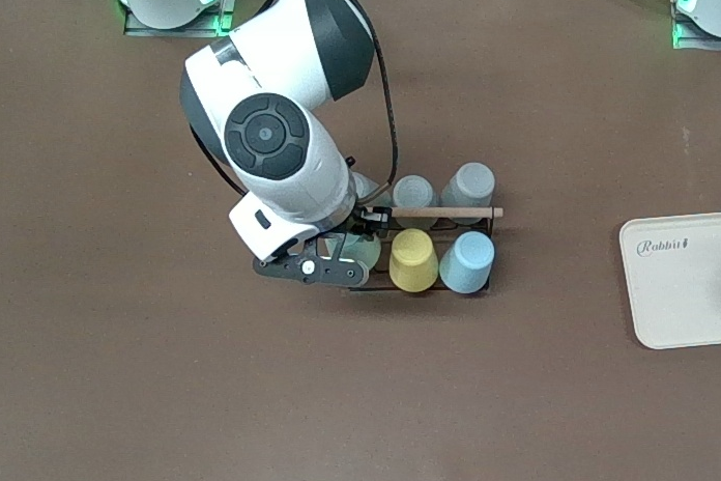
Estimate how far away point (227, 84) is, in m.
0.565
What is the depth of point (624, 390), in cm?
105.3
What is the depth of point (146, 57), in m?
1.256
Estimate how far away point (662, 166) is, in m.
1.180
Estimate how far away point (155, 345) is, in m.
1.076
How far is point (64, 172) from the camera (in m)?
1.177
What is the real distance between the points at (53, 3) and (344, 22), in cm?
100.2
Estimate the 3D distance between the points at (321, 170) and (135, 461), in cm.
68.5
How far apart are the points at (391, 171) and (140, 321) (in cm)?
47.9
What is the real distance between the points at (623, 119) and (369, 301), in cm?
55.6
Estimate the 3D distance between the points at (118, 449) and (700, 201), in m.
1.018
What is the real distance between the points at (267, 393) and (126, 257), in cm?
34.0
